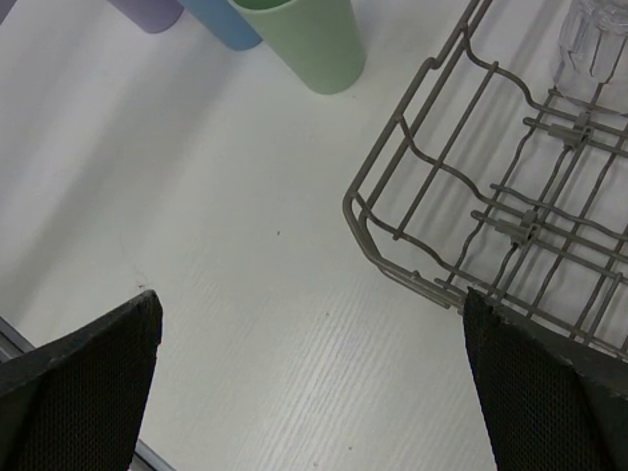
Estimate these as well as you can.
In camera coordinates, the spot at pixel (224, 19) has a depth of 18.6 in.
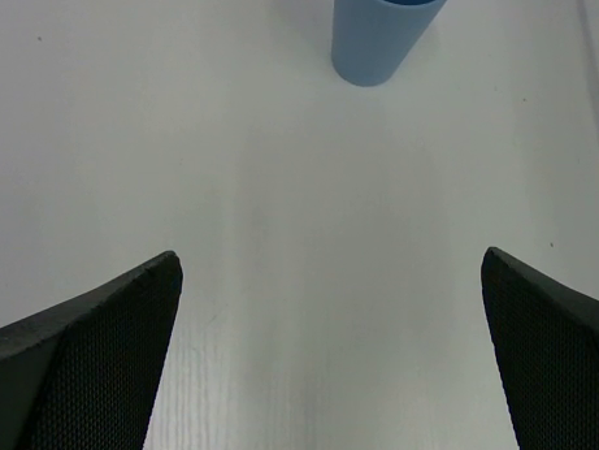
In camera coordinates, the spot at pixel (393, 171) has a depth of 16.8 in.
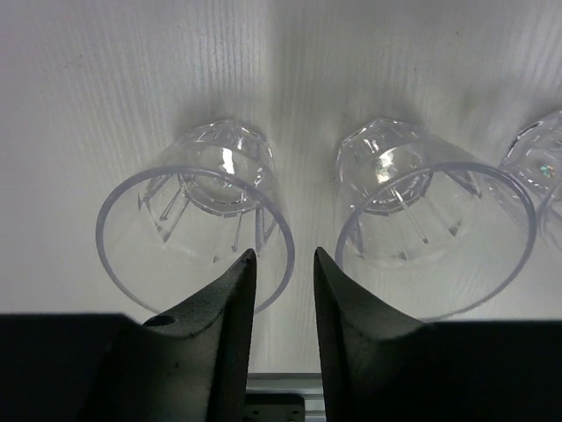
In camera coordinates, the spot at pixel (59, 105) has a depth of 7.9 in.
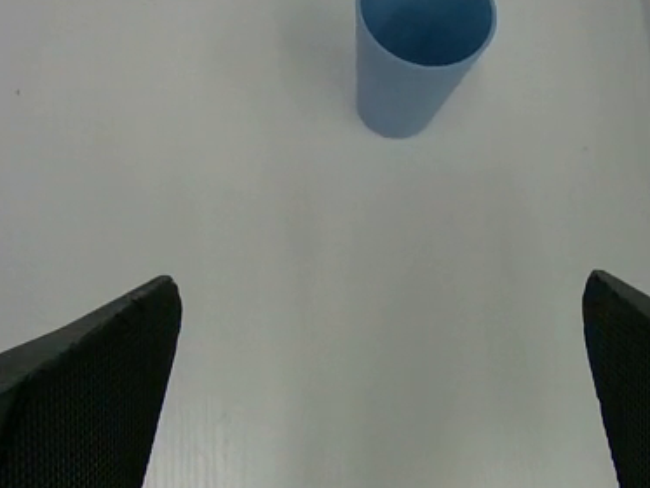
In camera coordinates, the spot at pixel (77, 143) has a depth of 19.7 in.
